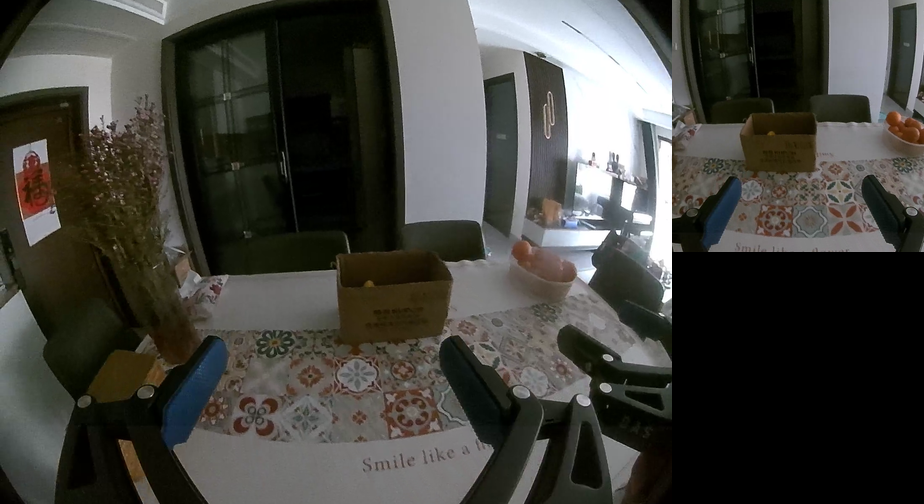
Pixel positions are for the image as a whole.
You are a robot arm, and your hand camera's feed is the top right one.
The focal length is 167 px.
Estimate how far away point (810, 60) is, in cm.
162.5
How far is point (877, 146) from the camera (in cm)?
65.3
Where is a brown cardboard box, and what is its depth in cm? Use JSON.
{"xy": [778, 145], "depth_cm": 48.6}
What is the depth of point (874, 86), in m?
1.54
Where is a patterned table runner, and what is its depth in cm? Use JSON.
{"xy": [812, 196], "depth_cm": 45.7}
